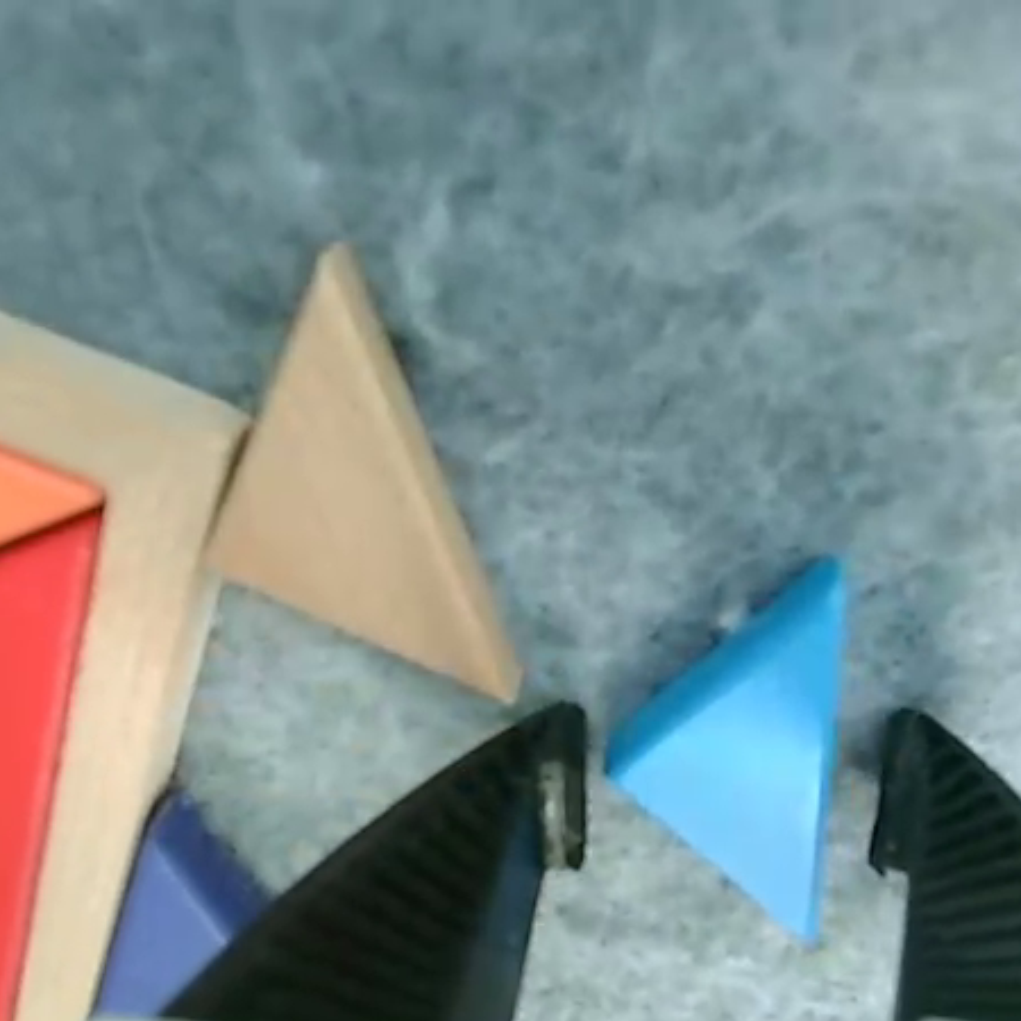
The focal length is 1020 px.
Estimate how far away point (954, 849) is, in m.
0.096
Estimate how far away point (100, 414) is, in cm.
9.6
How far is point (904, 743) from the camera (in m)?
0.111
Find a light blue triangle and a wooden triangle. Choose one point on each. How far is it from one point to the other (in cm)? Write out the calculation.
Light blue triangle: pixel (747, 738), depth ~ 10.8 cm
Wooden triangle: pixel (357, 511), depth ~ 9.8 cm
Offset in the image plane ~ 4.5 cm
Depth offset = 10.8 - 9.8 = 1.0 cm
Total distance = sqrt(offset in the image plane**2 + depth offset**2) = sqrt(4.5**2 + 1.0**2) = 4.6 cm
